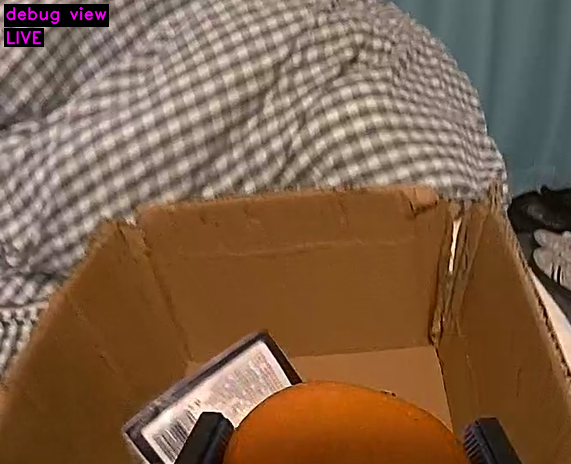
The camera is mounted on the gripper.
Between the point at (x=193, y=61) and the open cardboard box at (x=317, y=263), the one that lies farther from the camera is the point at (x=193, y=61).
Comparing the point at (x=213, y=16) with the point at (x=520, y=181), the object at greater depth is the point at (x=520, y=181).
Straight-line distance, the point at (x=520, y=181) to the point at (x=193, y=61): 144.5 centimetres.
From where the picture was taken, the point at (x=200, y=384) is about 32.1 centimetres away.
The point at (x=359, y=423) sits 9.1 centimetres from the camera.
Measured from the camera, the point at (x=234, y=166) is 48.7 centimetres away.
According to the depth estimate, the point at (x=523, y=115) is 150.2 centimetres from the camera.
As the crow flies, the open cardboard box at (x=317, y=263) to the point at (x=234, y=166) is 16.1 centimetres.
